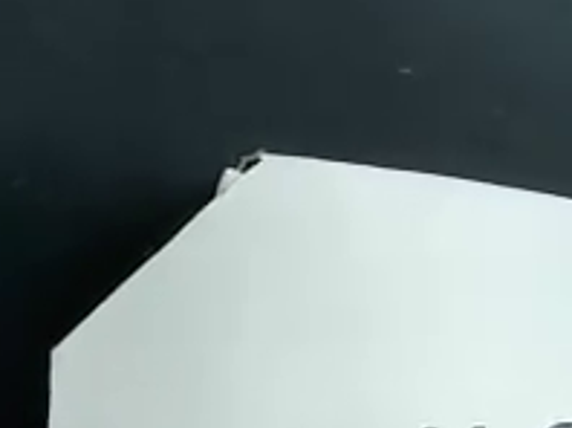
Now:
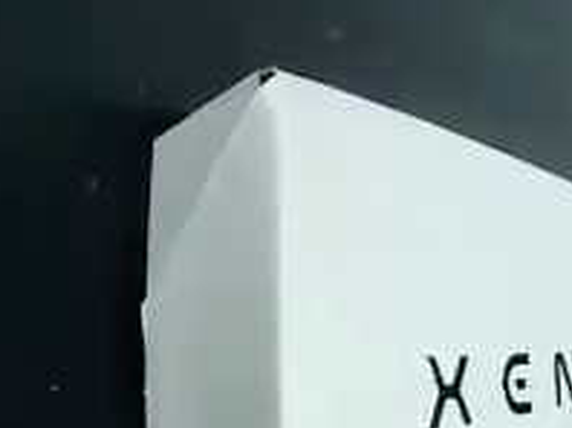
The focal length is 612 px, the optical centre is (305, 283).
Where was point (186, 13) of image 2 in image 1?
[230, 94]
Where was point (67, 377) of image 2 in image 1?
hidden
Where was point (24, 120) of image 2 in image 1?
[84, 214]
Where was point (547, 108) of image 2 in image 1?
out of view
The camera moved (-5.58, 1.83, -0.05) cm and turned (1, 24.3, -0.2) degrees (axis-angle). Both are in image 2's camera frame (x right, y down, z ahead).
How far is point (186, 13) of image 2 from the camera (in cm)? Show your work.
In image 1: (230, 94)
Lens distortion: too large to triangulate
Estimated depth ≈ 14.2 cm
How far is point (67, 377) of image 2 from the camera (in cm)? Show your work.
In image 1: hidden, so can't triangulate
Estimated depth ≈ 11.6 cm
